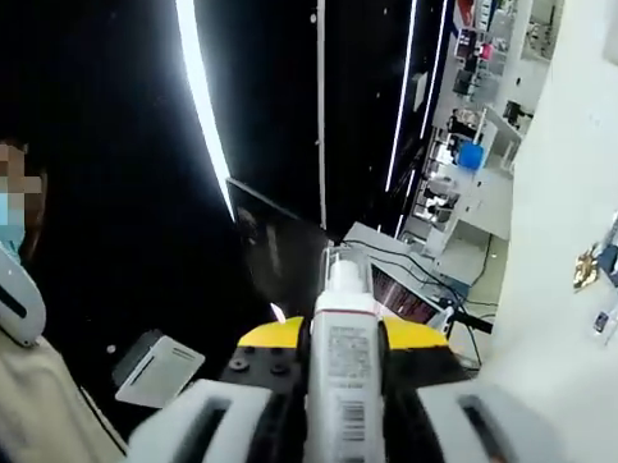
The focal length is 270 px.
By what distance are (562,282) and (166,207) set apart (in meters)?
2.313

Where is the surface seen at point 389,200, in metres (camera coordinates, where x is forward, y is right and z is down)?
(5.586, 1.733, -0.667)

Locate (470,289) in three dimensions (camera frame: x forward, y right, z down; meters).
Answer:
(3.407, 2.343, 0.931)

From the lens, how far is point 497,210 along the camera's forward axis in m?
2.306

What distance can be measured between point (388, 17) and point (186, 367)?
206.05 inches

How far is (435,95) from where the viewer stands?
15.467ft

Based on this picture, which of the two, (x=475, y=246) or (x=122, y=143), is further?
(x=475, y=246)

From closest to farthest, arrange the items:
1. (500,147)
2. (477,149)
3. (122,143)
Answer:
1. (122,143)
2. (500,147)
3. (477,149)

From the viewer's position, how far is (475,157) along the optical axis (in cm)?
240.0

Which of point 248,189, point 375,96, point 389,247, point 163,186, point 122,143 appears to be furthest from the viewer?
point 389,247

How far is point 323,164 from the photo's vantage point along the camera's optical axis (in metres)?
3.447

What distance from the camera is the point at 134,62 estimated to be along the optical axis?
1.220 meters

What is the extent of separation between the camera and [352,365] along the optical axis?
88 mm

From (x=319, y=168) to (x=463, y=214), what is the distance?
190.5cm

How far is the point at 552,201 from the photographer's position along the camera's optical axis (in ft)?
1.389

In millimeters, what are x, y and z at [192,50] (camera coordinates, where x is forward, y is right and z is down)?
(1292, -782, -1093)

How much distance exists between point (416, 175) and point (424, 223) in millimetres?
1054

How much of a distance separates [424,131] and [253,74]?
4.483 metres

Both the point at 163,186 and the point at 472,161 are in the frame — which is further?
the point at 472,161

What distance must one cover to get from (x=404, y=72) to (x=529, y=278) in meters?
4.688

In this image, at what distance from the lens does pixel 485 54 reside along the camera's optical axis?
2966 mm

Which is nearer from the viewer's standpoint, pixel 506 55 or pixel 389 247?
pixel 506 55

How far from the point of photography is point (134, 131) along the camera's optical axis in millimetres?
1476
